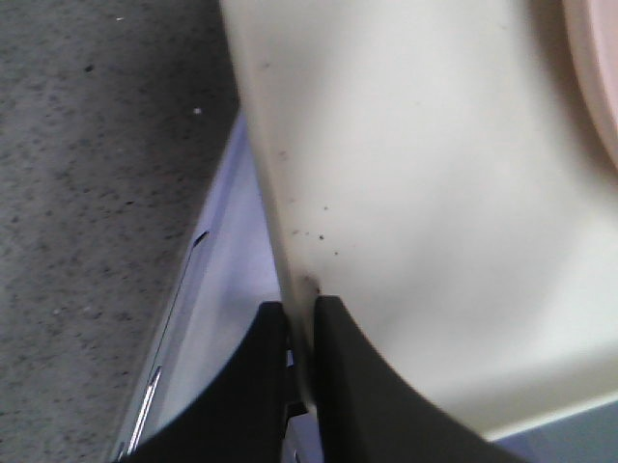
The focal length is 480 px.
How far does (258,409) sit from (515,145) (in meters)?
0.106

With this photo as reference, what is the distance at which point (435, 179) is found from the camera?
5.22 inches

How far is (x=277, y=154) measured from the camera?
12.6 centimetres

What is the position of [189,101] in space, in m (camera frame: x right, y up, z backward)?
(-0.050, 0.051, -0.222)

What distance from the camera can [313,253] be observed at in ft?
0.420

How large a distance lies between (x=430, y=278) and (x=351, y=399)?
0.068 metres

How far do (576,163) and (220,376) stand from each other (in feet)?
0.391

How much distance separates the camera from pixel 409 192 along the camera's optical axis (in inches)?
5.18

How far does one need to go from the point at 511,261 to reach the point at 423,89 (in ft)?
0.183

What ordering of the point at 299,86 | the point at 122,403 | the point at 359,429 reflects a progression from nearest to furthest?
the point at 359,429, the point at 299,86, the point at 122,403

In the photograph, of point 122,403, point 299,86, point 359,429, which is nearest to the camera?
point 359,429

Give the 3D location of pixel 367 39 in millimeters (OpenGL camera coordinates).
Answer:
(19, 46, -127)

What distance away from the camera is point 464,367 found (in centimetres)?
13.7

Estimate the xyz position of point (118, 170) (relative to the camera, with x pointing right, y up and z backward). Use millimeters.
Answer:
(-82, 19, -219)

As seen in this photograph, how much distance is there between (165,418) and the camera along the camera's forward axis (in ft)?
0.736

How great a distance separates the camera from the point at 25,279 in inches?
8.48

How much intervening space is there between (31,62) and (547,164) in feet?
0.697

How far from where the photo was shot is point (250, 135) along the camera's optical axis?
0.429 ft

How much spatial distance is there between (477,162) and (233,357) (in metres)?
0.088

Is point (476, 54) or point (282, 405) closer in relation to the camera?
point (282, 405)

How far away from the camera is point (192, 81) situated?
8.74 inches

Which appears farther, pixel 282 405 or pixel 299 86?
pixel 299 86

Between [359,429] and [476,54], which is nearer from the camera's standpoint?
[359,429]
